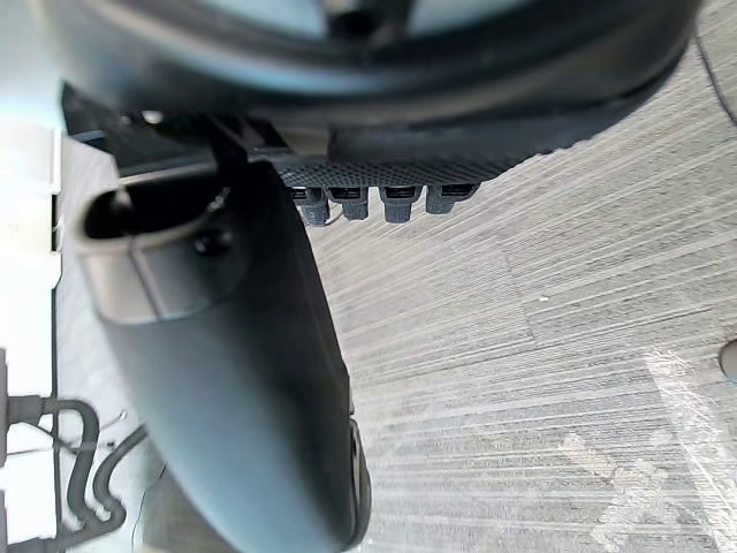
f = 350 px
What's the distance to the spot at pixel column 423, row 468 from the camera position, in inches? 29.0
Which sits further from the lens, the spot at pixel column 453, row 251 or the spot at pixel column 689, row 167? spot at pixel column 453, row 251
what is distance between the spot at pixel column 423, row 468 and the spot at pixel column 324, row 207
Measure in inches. 29.6
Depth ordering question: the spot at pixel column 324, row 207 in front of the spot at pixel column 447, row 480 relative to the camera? yes
